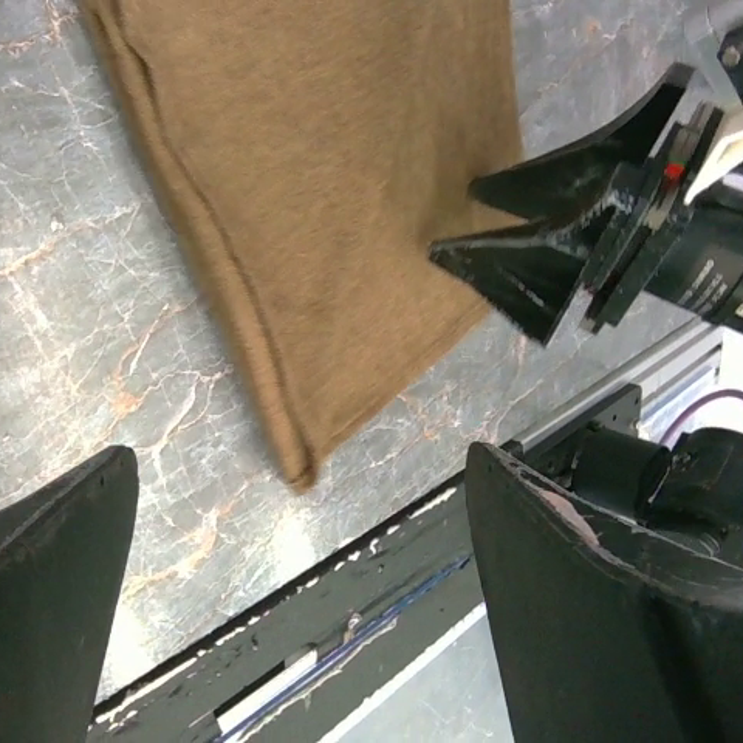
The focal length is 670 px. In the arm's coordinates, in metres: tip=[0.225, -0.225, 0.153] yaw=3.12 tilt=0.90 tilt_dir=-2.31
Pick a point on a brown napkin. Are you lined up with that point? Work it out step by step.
Brown napkin: at (321, 112)
Going straight down, the gripper lands at: (60, 351)
Gap right in the picture ≈ 0.130 m
Gap up in the picture ≈ 0.096 m
Picture right, in the arm's axes = (cos(yaw), sin(yaw)) = (cos(3.12), sin(3.12)) = (-1.000, 0.022)
Picture up, in the arm's axes = (-sin(yaw), cos(yaw)) = (-0.022, -1.000)
Move = gap right × picture right + gap up × picture up = 0.130 × (-1.000, 0.022) + 0.096 × (-0.022, -1.000) = (-0.132, -0.093) m
Goal = tip + move = (0.225, -0.225) + (-0.132, -0.093) = (0.093, -0.318) m
Length of the move = √((-0.132)² + (-0.093)²) = 0.161 m
Lined up (within 0.02 m)? 0.161 ≥ 0.02, so no
